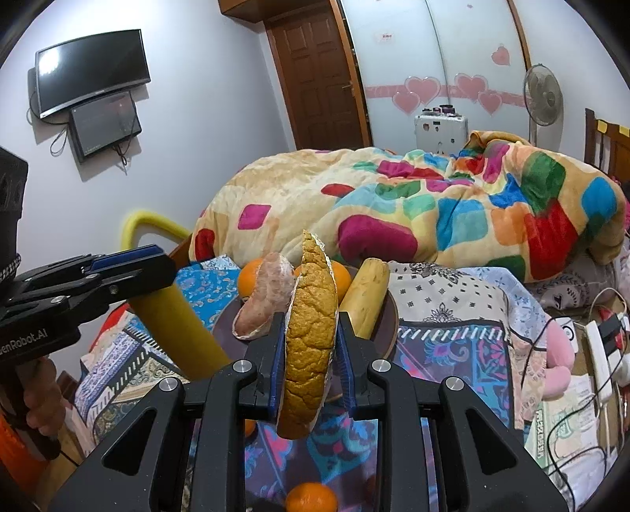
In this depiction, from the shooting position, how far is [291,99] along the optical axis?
232.0cm

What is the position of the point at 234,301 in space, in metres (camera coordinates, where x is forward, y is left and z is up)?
(0.293, 0.091, -0.051)

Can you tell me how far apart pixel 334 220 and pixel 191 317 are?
38.5 centimetres

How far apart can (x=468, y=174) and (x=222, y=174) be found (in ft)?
5.47

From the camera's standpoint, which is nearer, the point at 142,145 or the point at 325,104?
the point at 142,145

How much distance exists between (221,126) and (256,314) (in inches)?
76.44

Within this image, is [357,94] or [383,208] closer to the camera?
[383,208]

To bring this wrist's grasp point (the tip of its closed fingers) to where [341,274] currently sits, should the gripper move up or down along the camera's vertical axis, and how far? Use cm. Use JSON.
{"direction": "up", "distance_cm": 2.4}

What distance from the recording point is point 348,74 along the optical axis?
76.10 inches

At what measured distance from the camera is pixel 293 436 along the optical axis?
0.316ft

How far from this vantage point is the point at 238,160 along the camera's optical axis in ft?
6.30

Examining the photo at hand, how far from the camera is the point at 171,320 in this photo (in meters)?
0.12

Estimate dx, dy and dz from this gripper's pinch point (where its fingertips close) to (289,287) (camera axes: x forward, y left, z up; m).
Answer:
(0.096, 0.018, 0.013)

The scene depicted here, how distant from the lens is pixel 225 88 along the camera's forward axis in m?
1.62

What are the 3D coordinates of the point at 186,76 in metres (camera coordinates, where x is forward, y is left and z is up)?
(1.219, 0.882, 1.345)

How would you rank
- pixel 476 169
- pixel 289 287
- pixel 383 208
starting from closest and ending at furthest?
pixel 289 287 < pixel 383 208 < pixel 476 169

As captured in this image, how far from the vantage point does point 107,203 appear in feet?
3.01

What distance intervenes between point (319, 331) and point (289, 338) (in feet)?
0.04

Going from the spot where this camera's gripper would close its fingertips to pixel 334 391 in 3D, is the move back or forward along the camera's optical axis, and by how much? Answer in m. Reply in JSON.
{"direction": "forward", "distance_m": 0.038}

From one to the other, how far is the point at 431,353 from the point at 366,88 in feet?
6.66

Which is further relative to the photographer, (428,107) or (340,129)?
(340,129)

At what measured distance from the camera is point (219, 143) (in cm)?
167.6

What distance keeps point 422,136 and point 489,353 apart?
1.61 meters

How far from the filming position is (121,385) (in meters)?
0.22

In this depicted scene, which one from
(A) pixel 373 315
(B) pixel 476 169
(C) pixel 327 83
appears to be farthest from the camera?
(C) pixel 327 83

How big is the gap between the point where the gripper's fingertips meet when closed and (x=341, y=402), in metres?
0.10

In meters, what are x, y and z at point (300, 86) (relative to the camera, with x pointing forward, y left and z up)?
(2.184, 0.084, 1.934)
